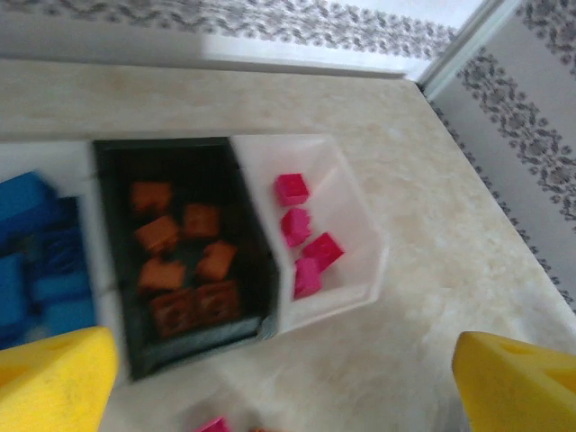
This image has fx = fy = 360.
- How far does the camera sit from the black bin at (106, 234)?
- Approximately 245 millimetres.
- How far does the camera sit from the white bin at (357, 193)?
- Approximately 362 millimetres.
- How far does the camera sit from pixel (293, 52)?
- Approximately 554 millimetres.
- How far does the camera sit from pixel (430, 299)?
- Approximately 435 millimetres.
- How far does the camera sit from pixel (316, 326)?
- Approximately 358 millimetres.
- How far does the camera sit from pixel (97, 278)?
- Approximately 230 millimetres.
